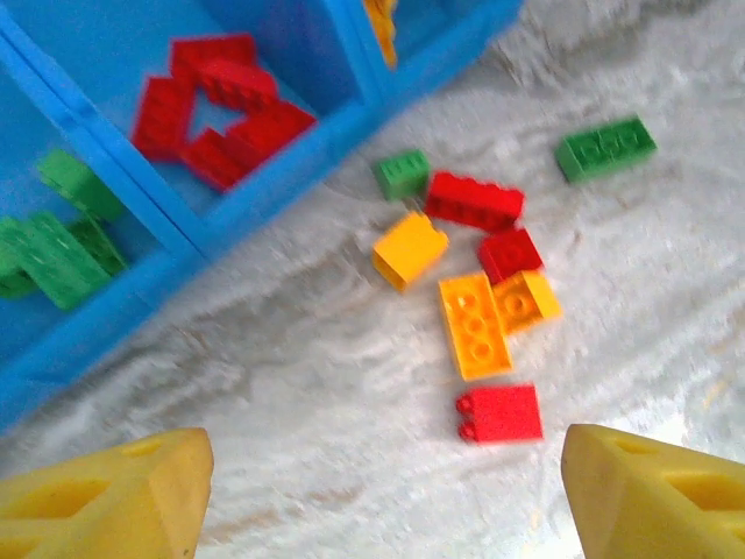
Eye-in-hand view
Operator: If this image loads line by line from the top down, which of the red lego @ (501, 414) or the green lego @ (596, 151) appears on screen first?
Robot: the green lego
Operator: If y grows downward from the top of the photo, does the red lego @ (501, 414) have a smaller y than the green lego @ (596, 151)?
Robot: no
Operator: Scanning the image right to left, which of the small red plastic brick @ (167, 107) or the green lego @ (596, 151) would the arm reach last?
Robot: the small red plastic brick
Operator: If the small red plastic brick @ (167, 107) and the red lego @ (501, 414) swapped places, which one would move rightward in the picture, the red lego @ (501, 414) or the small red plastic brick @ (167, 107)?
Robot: the small red plastic brick
